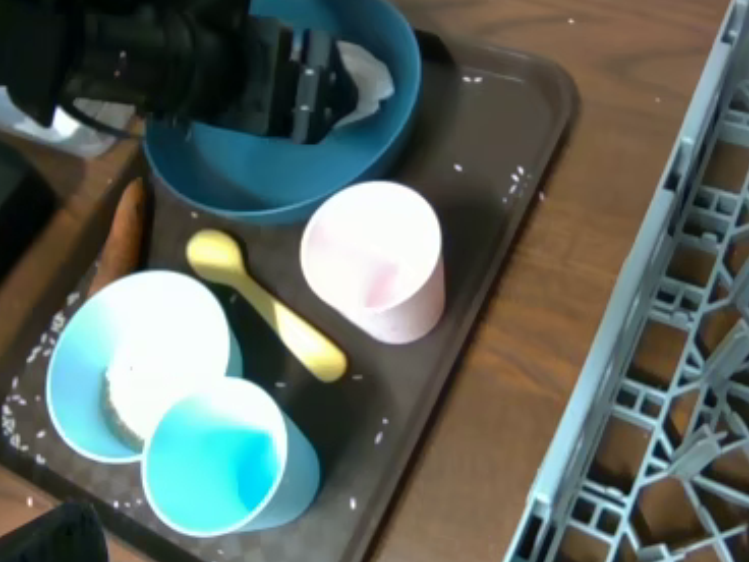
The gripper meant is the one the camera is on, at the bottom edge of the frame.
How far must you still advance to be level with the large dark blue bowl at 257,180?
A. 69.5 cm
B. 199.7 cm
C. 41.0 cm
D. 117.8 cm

C

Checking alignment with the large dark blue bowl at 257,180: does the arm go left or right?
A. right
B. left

B

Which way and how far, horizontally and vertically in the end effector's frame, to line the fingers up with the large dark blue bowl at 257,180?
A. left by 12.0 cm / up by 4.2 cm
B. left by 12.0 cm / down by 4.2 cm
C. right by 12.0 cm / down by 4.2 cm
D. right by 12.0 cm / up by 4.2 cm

B

